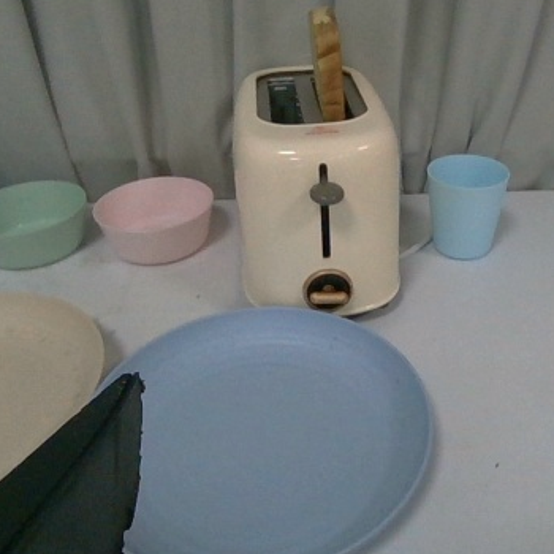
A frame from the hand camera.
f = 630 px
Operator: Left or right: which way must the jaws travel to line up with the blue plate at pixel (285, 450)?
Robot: Left, I think.
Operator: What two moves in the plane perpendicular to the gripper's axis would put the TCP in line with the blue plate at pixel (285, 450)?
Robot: Shift 3.4 centimetres left and 25.9 centimetres down.
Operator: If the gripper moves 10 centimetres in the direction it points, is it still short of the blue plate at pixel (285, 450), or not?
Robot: yes
